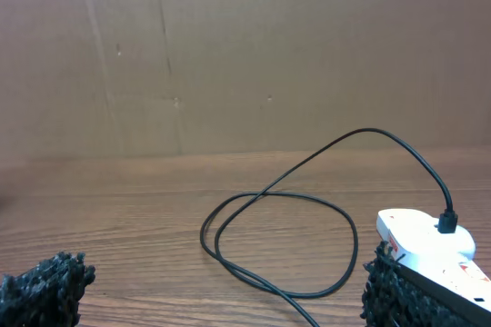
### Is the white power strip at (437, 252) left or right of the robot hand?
right

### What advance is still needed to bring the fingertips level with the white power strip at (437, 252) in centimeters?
13.9 centimeters

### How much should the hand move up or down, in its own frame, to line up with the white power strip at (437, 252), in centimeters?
down: 11.6 centimeters

